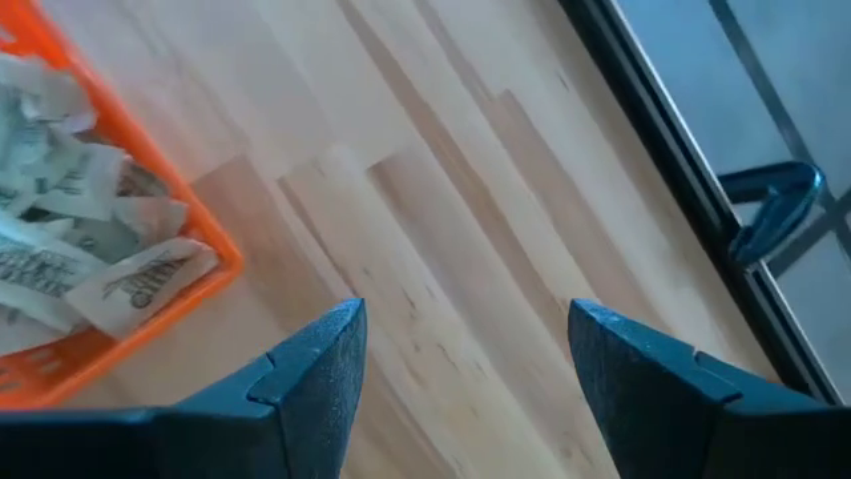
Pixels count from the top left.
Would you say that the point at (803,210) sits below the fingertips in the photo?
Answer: no
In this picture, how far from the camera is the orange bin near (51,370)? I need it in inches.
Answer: about 8.2 inches
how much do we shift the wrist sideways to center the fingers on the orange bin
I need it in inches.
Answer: left 7.7 inches
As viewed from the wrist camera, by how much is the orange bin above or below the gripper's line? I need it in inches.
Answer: down 3.0 inches
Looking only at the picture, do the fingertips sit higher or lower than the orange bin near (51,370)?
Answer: higher
